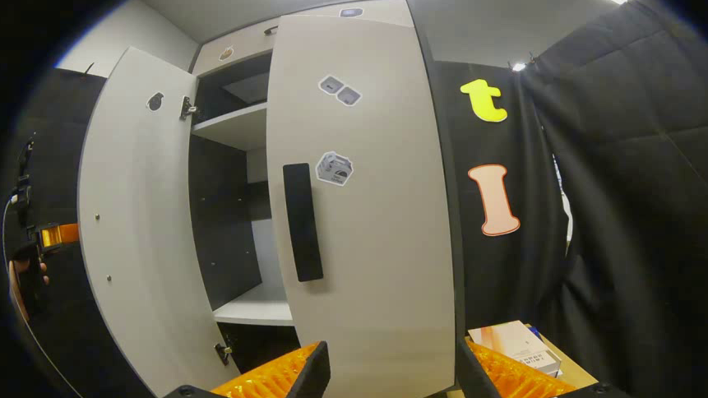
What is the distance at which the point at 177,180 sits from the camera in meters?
0.461

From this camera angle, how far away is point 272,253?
29.52 inches

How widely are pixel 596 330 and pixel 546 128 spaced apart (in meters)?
0.987

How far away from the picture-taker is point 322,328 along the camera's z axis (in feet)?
1.189

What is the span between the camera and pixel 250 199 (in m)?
0.759

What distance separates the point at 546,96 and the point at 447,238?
1005mm

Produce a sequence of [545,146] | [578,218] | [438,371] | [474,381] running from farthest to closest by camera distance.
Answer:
[545,146]
[578,218]
[438,371]
[474,381]

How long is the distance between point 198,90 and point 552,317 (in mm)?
1561

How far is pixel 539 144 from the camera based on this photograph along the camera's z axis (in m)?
0.906

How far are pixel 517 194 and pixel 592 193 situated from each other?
0.313 metres

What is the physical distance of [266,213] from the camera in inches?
32.30

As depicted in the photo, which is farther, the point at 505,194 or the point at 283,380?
the point at 505,194

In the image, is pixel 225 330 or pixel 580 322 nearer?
pixel 225 330

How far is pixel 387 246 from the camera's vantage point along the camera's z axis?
0.367 meters

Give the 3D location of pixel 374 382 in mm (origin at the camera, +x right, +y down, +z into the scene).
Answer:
(24, 370, 360)

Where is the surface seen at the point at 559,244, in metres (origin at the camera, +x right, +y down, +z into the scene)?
(0.848, 0.188, 0.829)

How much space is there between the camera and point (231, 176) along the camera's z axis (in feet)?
2.229

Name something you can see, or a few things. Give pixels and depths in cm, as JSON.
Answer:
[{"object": "cabinet", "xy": [236, 194], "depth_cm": 69.3}]
